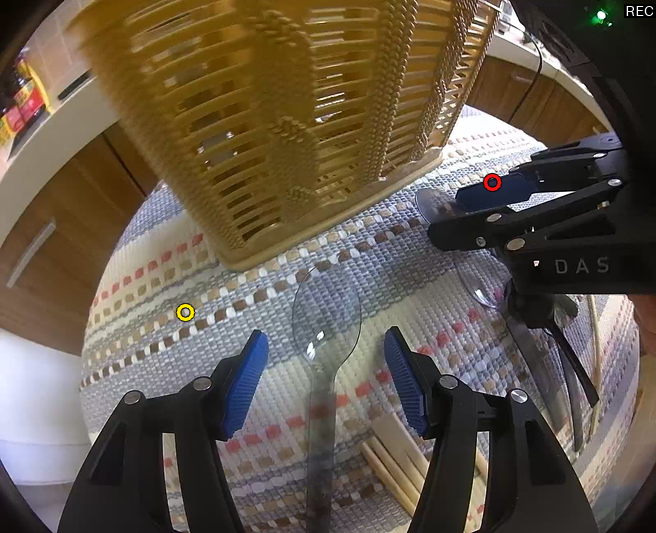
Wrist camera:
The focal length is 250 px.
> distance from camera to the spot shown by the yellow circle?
Approx. 0.129 m
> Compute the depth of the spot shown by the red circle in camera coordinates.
Approx. 0.124 m
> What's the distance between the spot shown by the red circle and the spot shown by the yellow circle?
Approx. 0.201 m
